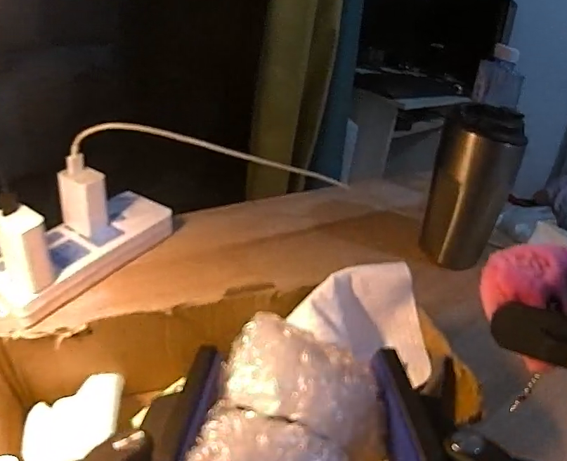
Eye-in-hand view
distance camera the spot at 565,98
Give it in centimeters.
165.8 centimeters
camera to the plush at 530,273 distance pls
Give it in centimeters.
14.3 centimeters
Find the real distance, not the image one, between the open cardboard box at 66,355 and the plush at 530,273. Give it in centimeters.
24.2 centimeters
What is the distance between the camera and the open cardboard box at 66,355? Give it in centimeters.
22.2 centimeters
